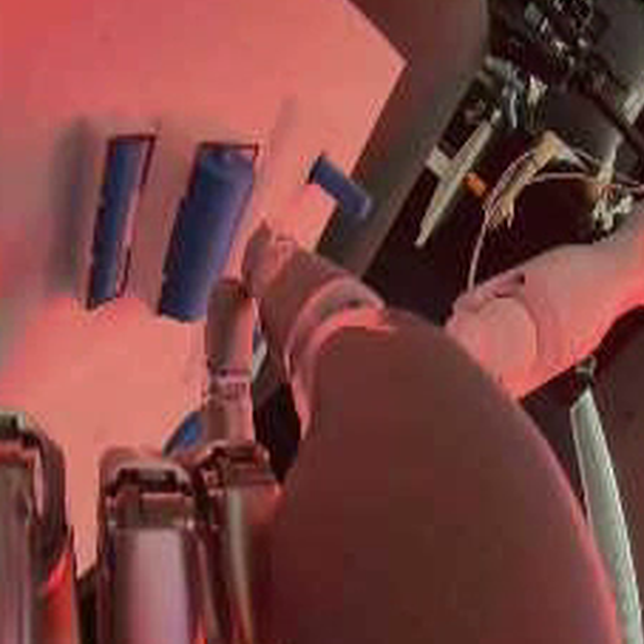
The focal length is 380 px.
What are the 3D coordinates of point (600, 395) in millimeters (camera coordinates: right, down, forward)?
(2145, 360, 2496)

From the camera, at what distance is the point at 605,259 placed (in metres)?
0.41

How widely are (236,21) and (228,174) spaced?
5.0cm

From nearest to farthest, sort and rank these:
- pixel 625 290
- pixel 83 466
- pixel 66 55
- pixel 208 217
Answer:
pixel 66 55 < pixel 208 217 < pixel 83 466 < pixel 625 290

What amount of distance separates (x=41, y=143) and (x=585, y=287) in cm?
48.7

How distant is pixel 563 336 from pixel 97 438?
0.44 meters

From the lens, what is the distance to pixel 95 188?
10.5 cm

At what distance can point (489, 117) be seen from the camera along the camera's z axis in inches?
55.37

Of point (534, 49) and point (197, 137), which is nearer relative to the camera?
point (197, 137)

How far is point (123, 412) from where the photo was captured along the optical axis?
8.19 inches

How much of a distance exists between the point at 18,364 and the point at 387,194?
503mm

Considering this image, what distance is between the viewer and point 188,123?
0.14 metres

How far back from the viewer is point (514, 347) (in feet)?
1.19

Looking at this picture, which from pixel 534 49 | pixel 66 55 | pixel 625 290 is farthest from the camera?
pixel 534 49

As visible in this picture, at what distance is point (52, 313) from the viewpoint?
12.1cm

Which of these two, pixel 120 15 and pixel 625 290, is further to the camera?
pixel 625 290

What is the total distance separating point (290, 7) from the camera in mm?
150

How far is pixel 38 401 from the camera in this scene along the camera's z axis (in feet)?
0.43

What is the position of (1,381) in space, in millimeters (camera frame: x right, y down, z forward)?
(-117, 13, 108)

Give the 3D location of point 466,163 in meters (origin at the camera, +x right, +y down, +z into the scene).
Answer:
(0.597, -0.539, 1.507)

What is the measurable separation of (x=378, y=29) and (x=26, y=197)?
0.731 feet

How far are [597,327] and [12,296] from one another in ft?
1.68

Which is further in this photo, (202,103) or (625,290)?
(625,290)
